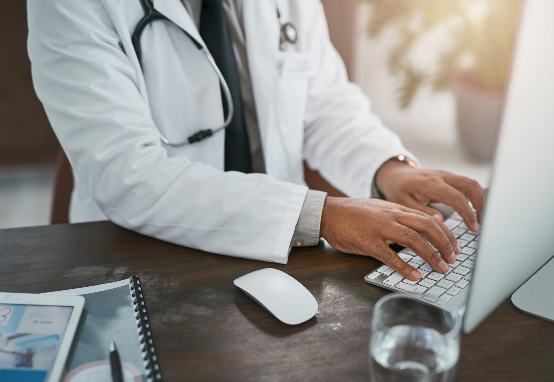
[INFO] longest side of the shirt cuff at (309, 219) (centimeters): 9
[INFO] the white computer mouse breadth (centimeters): 5
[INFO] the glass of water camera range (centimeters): 68
